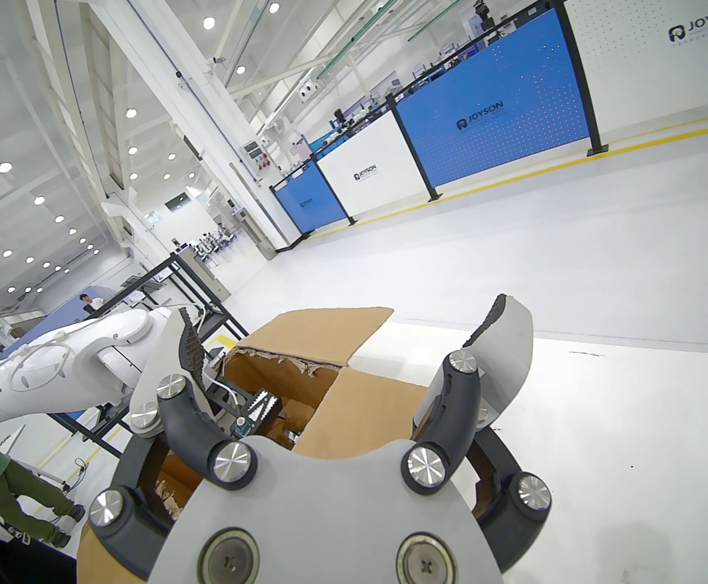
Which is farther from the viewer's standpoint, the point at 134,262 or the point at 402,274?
the point at 134,262

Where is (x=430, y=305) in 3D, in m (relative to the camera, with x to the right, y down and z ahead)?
(0.529, 0.129, 1.600)

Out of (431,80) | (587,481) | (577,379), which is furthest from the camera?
(431,80)

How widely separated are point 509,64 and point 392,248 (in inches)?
65.66

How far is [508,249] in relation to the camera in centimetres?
157.7

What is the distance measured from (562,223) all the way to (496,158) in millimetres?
1140

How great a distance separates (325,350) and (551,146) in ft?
8.692

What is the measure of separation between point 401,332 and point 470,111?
2.519m

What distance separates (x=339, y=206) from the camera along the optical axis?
3.935 meters

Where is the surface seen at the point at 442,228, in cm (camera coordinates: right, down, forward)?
(86.6, -48.0, 226.7)

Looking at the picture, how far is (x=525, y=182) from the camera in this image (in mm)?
2064

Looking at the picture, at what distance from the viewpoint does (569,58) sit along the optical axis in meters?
1.591

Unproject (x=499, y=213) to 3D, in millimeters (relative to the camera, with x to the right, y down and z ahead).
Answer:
(1184, -531, 1940)

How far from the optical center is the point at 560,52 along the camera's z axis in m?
1.601

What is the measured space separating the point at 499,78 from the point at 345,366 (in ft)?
8.707

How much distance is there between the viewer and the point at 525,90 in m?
1.868

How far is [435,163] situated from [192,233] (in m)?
4.449

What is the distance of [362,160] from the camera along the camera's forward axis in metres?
3.242

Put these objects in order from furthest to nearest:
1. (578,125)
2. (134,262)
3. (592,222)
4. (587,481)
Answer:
(134,262) → (578,125) → (592,222) → (587,481)

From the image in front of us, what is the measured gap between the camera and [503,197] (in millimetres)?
2093

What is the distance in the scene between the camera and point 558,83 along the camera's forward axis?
171.1 cm

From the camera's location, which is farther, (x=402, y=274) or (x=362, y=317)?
(x=402, y=274)

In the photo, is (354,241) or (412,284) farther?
(354,241)
